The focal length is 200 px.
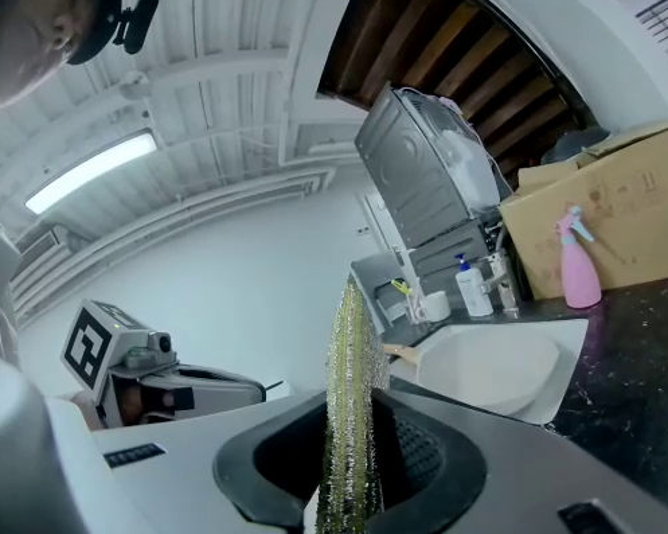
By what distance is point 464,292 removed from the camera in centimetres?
54.4

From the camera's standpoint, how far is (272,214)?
8.357ft

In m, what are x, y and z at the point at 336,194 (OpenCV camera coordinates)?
(0.026, -1.038, 2.855)

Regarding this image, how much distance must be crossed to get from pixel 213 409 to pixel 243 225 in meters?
2.58

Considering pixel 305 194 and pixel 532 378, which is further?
pixel 305 194

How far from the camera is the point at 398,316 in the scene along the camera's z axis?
7.643 feet

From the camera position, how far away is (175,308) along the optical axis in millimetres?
1980

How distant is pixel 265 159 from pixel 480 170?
228.1cm

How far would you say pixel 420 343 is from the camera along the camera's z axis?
574 millimetres

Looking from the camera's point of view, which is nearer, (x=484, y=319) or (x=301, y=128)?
(x=484, y=319)

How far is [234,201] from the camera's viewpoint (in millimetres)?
2278

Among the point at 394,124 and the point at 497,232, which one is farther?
the point at 394,124

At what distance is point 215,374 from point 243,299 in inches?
86.54

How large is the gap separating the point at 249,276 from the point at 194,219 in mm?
924

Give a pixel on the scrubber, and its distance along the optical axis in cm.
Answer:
(346, 441), 6.0 cm

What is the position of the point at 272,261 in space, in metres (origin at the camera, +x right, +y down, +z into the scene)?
(-0.730, -0.068, 2.389)

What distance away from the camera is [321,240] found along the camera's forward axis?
2616mm

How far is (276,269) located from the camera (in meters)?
2.37
